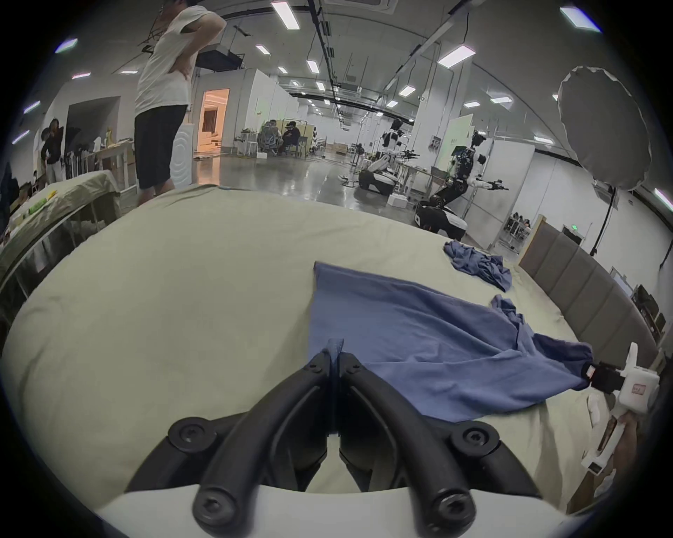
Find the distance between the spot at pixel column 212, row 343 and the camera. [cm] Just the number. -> 21.5
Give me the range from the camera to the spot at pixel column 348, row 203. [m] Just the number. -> 2.625
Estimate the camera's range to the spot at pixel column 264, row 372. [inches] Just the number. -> 8.2
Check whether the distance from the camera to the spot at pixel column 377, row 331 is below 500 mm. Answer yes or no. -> yes
